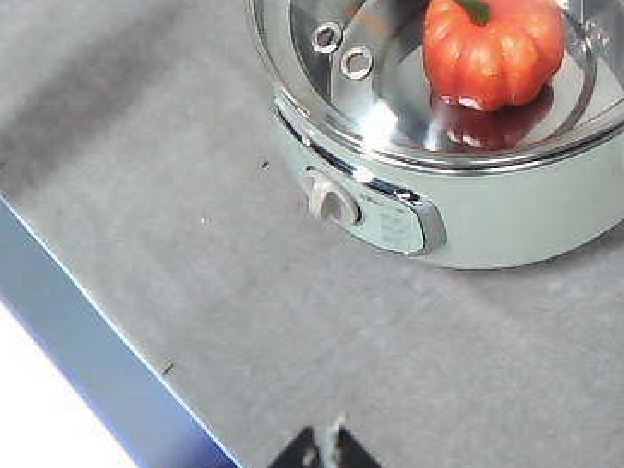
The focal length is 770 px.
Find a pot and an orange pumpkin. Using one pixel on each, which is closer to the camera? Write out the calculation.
Pot: pixel (434, 184), depth ≈ 37.4 cm
Orange pumpkin: pixel (494, 38), depth ≈ 41.6 cm
Comparison: 37.4 < 41.6
Closer to the camera: pot
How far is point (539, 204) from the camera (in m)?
0.386
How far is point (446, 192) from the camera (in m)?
0.378
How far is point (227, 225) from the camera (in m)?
0.531
